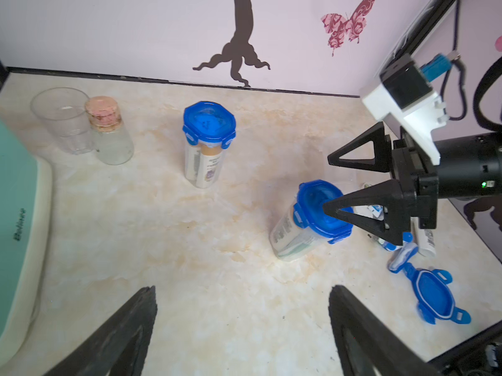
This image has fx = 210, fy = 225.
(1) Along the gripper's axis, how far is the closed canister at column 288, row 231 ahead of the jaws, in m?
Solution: 0.204 metres in the pointing direction.
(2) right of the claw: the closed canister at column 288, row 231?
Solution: yes
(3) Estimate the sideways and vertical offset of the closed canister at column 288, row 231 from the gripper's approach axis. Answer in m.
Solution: Go 0.078 metres to the right and 0.131 metres down.
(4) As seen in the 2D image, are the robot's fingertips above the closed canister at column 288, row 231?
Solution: No.
